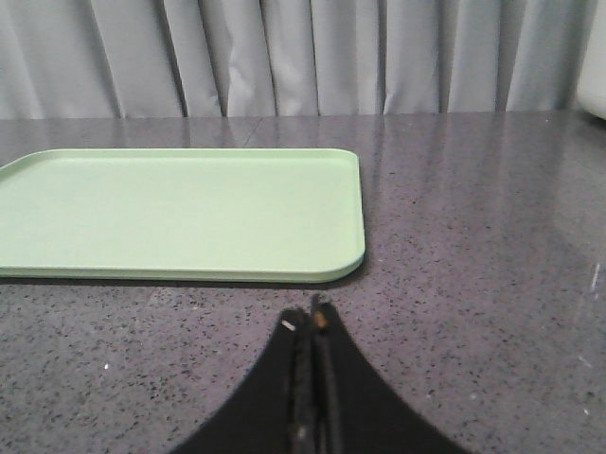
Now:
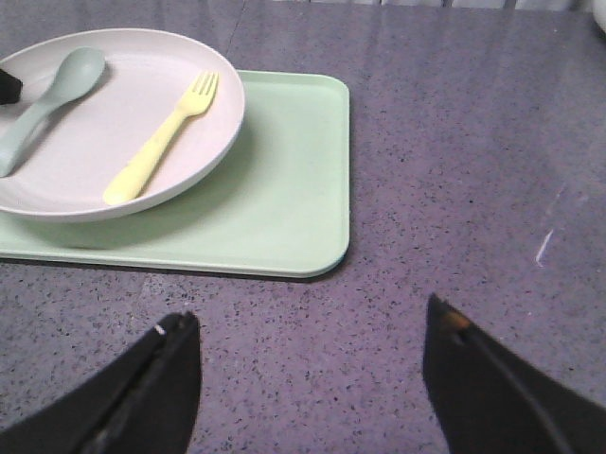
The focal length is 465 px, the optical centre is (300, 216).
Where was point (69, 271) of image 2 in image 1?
[77, 288]
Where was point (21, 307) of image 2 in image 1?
[22, 316]
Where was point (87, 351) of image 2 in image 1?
[85, 348]
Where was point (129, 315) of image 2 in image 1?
[133, 319]
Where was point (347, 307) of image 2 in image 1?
[368, 307]
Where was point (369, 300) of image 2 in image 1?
[391, 301]
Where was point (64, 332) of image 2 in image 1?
[63, 334]
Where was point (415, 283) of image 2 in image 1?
[439, 287]
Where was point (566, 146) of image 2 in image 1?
[577, 188]
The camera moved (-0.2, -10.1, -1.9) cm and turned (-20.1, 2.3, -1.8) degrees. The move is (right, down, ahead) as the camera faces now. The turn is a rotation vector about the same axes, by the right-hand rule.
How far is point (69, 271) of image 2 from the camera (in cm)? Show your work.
Same point in image 1: (77, 288)
Lens distortion: small
With the camera's turn undone = (77, 288) rotated by (20.1, -2.3, 1.8) degrees = (51, 115)
Disparity in y = 115 − 271 = -156 px
Pixels from centre = 115 − 216 = -101 px
Depth = (focal length × move down − pixels from centre × move ahead) / disparity = (465 × (-10.1) − (-101) × (-1.9)) / (-156) = (-4696.5 − 191.9) / (-156) = -4888.4 / (-156) = 31.3 cm
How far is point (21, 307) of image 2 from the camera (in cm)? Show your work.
Same point in image 1: (22, 316)
Lens distortion: small
With the camera's turn undone = (22, 316) rotated by (20.1, -2.3, 1.8) degrees = (-2, 142)
Disparity in y = 142 − 307 = -165 px
Pixels from centre = 142 − 216 = -74 px
Depth = (focal length × move down − pixels from centre × move ahead) / disparity = (465 × (-10.1) − (-74) × (-1.9)) / (-165) = (-4696.5 − 140.6) / (-165) = -4837.1 / (-165) = 29.3 cm
